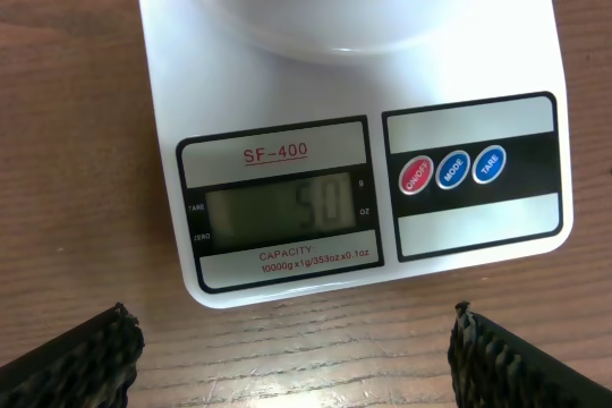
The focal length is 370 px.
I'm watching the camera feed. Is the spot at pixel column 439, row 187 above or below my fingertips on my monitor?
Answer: In the camera image, the spot at pixel column 439, row 187 is above the fingertips.
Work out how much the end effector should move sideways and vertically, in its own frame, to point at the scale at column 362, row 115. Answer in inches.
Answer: Move the gripper 0.9in right and 1.7in up.
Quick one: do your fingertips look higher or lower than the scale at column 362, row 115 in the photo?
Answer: The fingertips are lower in the photo.
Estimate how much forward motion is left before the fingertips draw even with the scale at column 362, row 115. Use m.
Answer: 0.062m along the approach axis.
